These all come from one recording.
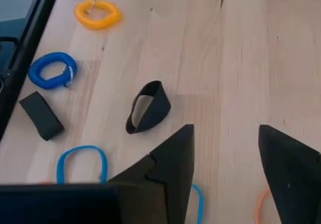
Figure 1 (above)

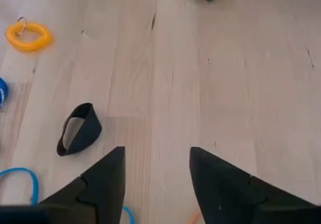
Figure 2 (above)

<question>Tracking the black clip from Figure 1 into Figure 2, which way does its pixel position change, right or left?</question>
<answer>left</answer>
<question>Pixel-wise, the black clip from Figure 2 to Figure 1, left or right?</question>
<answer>right</answer>
